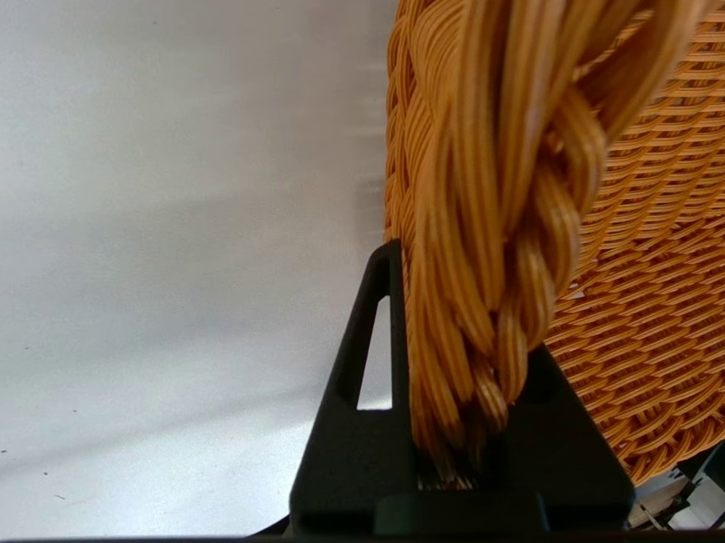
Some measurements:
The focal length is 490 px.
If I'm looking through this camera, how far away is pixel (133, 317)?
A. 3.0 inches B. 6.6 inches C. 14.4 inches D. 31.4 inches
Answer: B
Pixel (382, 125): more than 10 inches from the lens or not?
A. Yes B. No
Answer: B
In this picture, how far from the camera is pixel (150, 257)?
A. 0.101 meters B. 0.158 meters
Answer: B
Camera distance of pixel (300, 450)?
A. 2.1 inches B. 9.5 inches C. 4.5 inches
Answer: B
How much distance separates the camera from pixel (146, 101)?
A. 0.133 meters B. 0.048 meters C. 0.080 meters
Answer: A
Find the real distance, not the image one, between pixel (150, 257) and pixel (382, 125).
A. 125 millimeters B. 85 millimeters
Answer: B
